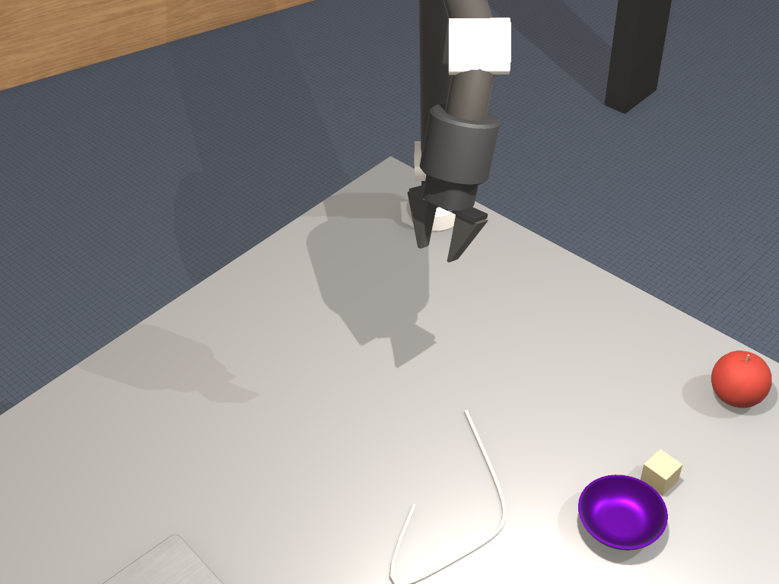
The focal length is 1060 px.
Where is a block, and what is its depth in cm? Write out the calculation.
Location: (661, 471)
Edge pixels: (650, 485), (672, 457)
Size in the image = sqrt((672 - 650)**2 + (485 - 457)**2) = 36 px
Physical size ~ 4.0 cm
Depth = focal length * physical size / size in the image = 1060 * 4.0 / 36 = 117.8 cm
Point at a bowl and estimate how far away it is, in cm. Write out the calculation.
Location: (622, 512)
Edge pixels: (579, 512), (667, 512)
Size in the image = 667 - 579 = 88 px
Physical size ~ 9.5 cm
Depth = focal length * physical size / size in the image = 1060 * 9.5 / 88 = 114.4 cm
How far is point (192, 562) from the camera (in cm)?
114.1
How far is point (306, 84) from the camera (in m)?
3.170
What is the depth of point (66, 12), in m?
3.146
